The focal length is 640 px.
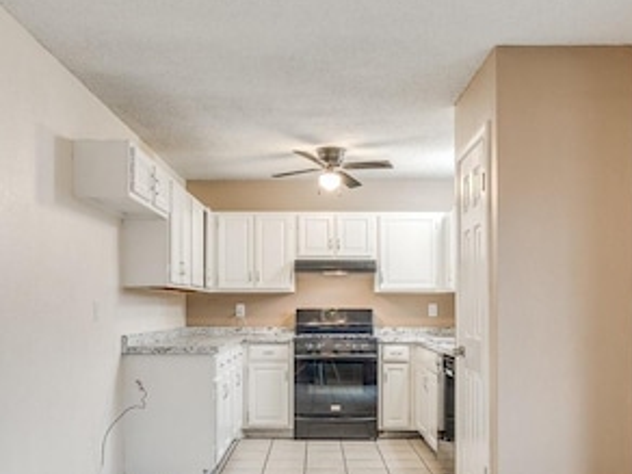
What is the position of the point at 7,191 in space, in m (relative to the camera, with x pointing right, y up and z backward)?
(-1.32, 0.18, -2.74)

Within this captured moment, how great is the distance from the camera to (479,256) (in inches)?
137

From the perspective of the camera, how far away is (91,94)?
3873 millimetres

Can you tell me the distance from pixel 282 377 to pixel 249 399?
36cm

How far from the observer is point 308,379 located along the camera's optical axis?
5.57m

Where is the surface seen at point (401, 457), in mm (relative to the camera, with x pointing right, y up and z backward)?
(681, -1775, -4930)

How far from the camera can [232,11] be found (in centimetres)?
282

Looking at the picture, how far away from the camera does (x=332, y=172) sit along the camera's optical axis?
16.8 ft

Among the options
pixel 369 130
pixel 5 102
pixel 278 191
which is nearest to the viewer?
pixel 5 102

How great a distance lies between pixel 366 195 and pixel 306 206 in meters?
0.62

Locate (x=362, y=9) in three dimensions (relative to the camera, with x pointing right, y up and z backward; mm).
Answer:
(195, 945, -2794)

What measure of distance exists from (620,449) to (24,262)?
292cm

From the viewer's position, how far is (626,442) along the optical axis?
298 centimetres

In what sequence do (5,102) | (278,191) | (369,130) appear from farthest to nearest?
(278,191) → (369,130) → (5,102)

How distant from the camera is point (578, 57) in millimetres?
3204

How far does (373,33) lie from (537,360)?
5.66 feet

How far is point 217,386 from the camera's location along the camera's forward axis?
4.42m

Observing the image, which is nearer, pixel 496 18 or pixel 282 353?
pixel 496 18

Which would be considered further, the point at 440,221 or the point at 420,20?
the point at 440,221

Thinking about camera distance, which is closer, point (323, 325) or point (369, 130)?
point (369, 130)

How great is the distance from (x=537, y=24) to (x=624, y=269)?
47.9 inches

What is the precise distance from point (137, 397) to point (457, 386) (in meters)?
2.14

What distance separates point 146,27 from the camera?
2978 millimetres
